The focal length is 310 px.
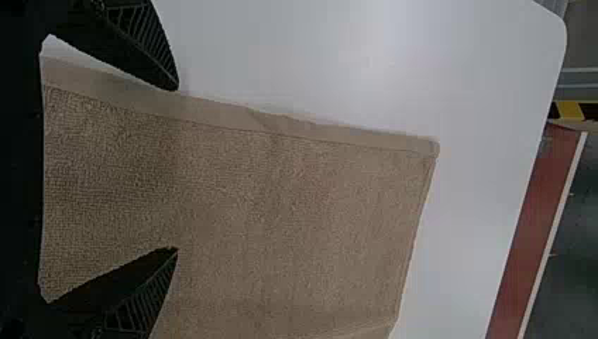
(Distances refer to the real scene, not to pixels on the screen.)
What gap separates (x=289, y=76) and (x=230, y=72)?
4.4cm

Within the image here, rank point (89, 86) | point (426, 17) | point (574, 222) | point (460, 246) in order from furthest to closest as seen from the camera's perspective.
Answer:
point (574, 222)
point (460, 246)
point (426, 17)
point (89, 86)

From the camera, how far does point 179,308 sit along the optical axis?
22.0 cm

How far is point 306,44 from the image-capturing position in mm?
226

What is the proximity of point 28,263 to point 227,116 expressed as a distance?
13.4cm

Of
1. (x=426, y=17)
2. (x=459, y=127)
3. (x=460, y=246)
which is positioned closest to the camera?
(x=426, y=17)

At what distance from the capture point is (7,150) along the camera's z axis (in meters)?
0.098

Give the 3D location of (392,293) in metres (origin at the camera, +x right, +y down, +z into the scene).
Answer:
(0.101, 0.135, 0.329)

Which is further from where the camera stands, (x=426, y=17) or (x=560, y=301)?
(x=560, y=301)

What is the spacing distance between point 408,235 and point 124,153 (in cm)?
27.1

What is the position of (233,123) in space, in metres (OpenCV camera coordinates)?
(-0.046, -0.031, 0.212)

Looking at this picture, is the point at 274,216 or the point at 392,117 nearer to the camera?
the point at 274,216

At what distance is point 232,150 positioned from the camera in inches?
8.50

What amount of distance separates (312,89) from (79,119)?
15.3 centimetres

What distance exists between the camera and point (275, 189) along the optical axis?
0.238 meters

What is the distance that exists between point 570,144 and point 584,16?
41.44 inches

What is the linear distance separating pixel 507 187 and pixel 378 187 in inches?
8.69

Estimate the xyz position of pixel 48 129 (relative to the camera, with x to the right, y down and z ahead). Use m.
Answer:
(-0.136, -0.021, 0.165)

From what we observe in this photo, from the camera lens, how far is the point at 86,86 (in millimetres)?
169

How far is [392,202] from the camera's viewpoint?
300 millimetres

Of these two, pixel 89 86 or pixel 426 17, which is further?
pixel 426 17

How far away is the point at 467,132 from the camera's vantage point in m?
0.333

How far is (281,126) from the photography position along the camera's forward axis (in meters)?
0.229
